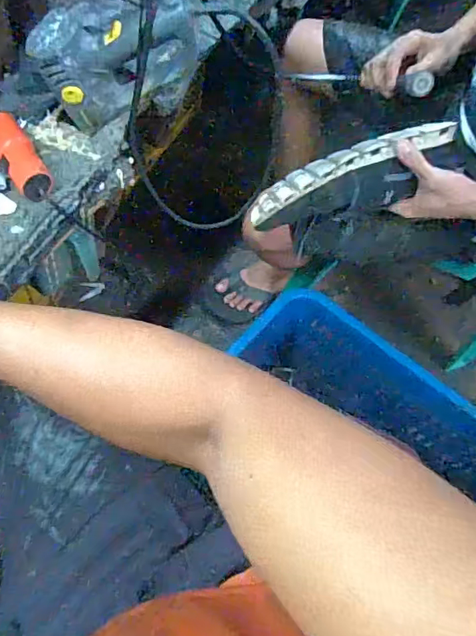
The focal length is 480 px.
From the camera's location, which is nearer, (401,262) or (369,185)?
(369,185)

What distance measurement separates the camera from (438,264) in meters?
0.817

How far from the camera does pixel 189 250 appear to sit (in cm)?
110.1

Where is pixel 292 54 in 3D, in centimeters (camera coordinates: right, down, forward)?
(9.2, -49.2, 90.6)

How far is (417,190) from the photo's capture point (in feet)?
2.211

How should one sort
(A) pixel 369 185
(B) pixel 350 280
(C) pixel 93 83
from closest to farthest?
1. (C) pixel 93 83
2. (A) pixel 369 185
3. (B) pixel 350 280

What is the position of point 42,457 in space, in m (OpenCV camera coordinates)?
(-0.203, 0.142, 0.477)

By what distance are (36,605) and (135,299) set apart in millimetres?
721

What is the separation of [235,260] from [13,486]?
2.501 feet

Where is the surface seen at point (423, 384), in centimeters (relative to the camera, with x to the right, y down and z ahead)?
(28.9, 10.4, 86.0)

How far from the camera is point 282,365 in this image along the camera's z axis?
3.022 feet

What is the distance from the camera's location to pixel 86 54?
1.734 ft

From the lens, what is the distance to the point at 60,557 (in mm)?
445

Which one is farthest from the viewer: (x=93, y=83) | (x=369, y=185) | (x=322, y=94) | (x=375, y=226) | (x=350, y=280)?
(x=322, y=94)

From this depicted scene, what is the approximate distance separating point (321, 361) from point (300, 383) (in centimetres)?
5.4

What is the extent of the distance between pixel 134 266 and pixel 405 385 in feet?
1.918

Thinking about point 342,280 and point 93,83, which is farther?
point 342,280

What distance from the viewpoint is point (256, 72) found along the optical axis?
0.920 m

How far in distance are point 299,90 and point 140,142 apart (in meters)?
0.440

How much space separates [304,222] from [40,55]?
413 mm

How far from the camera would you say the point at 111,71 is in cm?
57.3

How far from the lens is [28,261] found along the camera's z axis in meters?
0.526

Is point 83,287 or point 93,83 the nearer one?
point 93,83
